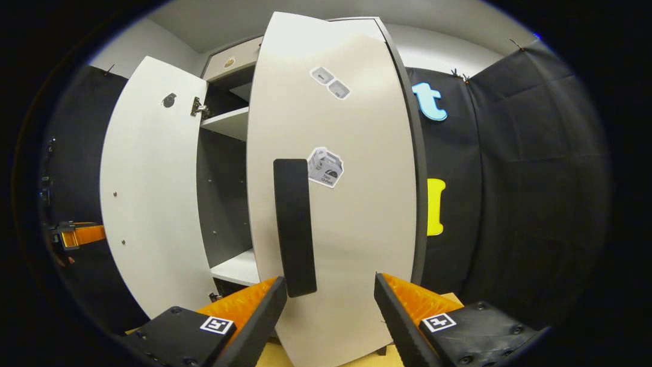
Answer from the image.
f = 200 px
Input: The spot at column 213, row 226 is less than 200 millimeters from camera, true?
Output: No.
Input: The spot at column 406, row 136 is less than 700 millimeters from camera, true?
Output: Yes.
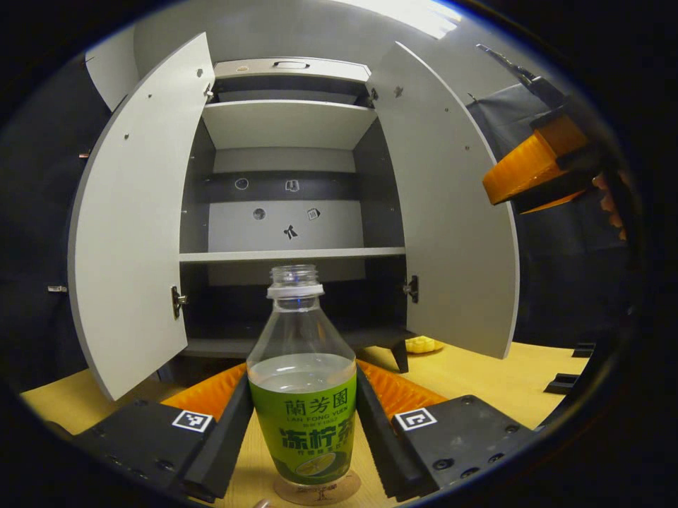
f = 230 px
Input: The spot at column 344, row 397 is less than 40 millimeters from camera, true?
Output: No.
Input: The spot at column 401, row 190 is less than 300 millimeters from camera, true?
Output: No.
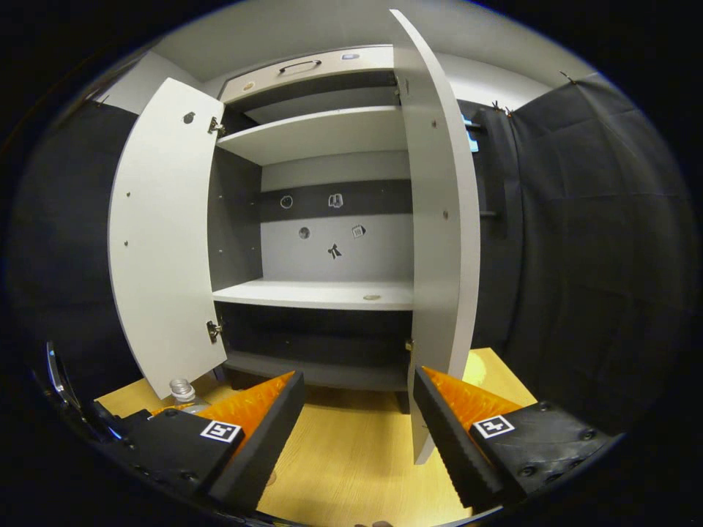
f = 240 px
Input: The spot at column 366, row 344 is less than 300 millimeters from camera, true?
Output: No.
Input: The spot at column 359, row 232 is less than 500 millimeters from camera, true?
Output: No.
